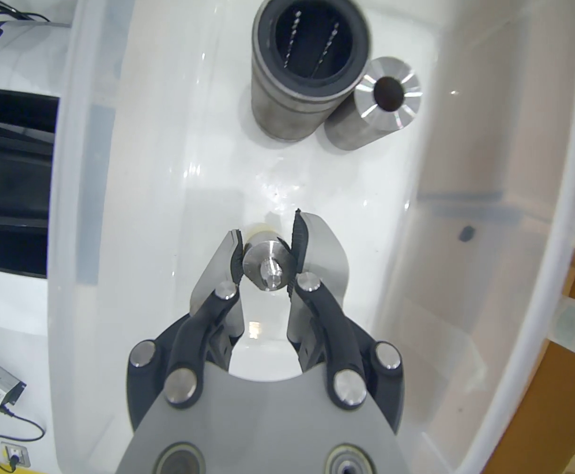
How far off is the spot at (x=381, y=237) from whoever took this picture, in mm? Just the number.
184
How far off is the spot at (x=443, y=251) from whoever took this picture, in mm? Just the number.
146
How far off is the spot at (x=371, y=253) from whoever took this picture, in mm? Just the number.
186
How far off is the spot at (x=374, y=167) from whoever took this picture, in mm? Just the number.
174
